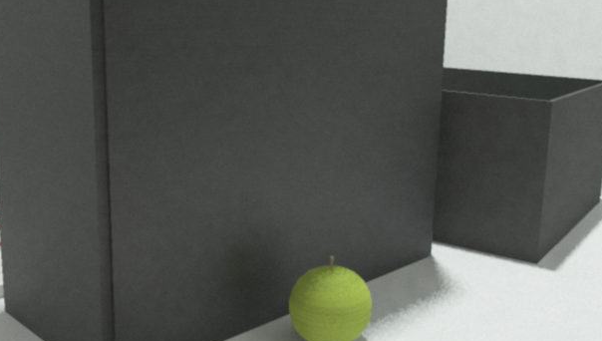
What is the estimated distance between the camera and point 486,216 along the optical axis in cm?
72.3

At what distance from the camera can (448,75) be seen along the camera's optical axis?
3.386ft

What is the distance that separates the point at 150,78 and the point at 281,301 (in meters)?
0.224

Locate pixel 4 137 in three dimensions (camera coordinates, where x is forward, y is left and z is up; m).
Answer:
(0.532, 0.223, 0.025)

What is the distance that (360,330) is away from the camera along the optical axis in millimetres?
511

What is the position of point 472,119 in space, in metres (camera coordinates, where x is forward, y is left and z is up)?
(0.712, -0.182, 0.054)

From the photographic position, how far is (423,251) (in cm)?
70.8

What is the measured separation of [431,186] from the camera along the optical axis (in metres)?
0.696

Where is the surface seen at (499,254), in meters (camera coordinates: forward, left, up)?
(0.722, -0.212, -0.090)

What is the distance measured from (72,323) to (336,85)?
27.0 centimetres

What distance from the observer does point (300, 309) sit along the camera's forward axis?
19.97 inches

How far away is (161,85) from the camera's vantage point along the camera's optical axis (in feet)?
1.488

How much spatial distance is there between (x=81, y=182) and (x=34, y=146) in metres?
0.068

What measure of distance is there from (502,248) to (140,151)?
1.400 ft

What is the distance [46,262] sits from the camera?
0.510 metres

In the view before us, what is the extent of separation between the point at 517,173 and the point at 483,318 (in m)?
0.183

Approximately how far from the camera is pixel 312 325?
50.2cm
